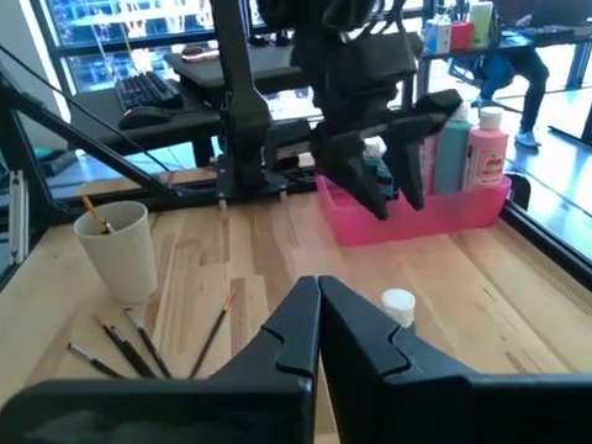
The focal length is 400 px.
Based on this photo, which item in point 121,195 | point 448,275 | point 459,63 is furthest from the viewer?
point 459,63

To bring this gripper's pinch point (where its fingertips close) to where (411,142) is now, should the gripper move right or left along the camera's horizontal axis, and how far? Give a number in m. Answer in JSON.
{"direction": "right", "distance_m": 0.091}

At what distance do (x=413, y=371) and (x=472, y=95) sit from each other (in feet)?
11.951

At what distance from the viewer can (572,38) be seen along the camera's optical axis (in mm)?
2164

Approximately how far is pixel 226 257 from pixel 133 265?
0.446ft

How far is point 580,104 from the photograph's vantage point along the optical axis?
137.22 inches

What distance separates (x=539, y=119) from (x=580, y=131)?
1.202 ft

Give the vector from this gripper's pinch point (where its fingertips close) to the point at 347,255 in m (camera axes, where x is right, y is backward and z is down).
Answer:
(0.061, -0.438, 0.027)

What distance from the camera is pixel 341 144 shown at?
32.2 cm

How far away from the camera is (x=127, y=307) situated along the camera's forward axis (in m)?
0.483

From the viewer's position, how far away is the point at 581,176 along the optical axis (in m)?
2.458

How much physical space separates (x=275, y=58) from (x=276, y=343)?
3.702 feet

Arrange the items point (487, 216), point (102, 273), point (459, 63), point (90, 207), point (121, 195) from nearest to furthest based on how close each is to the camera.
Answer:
point (90, 207) → point (102, 273) → point (487, 216) → point (121, 195) → point (459, 63)

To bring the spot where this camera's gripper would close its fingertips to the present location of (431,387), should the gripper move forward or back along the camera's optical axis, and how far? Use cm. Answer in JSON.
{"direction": "back", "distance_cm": 6.6}

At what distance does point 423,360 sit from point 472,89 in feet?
11.864

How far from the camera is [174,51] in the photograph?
3185 millimetres

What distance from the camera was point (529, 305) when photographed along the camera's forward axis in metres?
0.445

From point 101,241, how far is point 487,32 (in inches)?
90.45

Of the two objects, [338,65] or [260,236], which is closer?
[338,65]

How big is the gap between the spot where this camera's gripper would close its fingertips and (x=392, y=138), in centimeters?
28.0

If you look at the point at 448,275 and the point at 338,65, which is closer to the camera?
the point at 338,65

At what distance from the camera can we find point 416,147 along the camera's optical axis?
0.348m

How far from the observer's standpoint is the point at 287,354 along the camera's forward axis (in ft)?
0.209

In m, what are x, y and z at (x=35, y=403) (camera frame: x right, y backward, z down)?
(-0.023, -0.034, 0.016)

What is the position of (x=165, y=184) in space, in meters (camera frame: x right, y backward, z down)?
(-0.225, -0.686, -0.065)

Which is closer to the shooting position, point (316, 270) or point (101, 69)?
point (316, 270)

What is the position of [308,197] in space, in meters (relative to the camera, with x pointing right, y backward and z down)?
(0.022, -0.698, -0.042)
